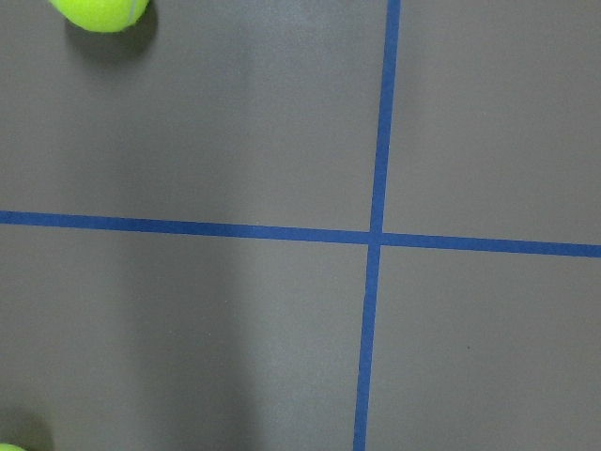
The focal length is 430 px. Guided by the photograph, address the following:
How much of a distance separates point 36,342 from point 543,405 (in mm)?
418

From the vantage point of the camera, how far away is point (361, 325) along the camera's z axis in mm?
352

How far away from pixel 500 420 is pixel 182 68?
15.15 inches

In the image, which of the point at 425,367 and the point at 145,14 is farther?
the point at 425,367

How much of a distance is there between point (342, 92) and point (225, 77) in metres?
0.090

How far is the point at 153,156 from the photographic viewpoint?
1.101 feet

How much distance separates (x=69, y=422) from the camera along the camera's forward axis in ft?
1.145

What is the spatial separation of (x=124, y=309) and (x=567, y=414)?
0.377m

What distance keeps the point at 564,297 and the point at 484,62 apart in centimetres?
20.1

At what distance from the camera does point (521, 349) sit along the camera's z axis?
357 mm

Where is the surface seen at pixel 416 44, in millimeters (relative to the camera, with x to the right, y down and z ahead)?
(90, -139, 335)

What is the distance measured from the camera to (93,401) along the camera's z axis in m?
0.348

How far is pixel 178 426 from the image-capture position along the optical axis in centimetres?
35.3

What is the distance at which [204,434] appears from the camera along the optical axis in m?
0.354

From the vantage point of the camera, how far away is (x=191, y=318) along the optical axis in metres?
0.346

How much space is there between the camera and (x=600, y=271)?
1.157 feet

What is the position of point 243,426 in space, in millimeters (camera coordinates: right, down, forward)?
(-47, 166, 355)

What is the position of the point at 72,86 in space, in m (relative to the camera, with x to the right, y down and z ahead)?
(-0.174, -0.104, 0.330)

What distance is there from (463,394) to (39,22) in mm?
445
